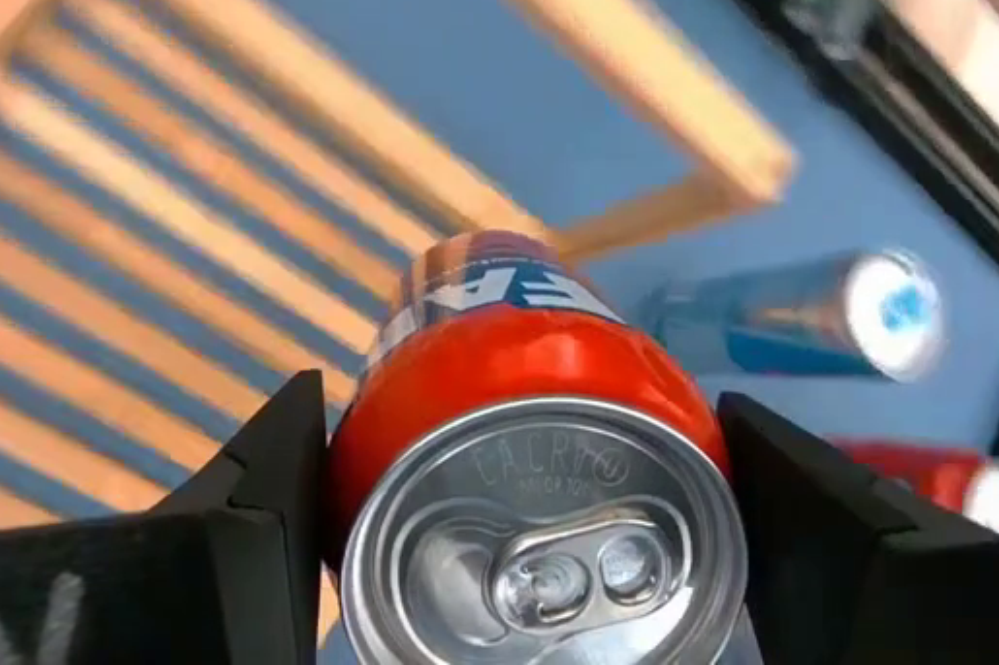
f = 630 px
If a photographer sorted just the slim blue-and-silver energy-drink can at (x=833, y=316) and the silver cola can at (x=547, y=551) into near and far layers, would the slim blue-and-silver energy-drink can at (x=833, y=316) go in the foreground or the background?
the background

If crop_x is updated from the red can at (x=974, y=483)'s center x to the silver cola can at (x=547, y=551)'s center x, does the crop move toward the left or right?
left

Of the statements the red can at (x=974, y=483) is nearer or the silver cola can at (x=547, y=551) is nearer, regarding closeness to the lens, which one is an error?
the red can is nearer

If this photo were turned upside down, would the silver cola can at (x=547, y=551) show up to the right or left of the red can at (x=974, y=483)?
right

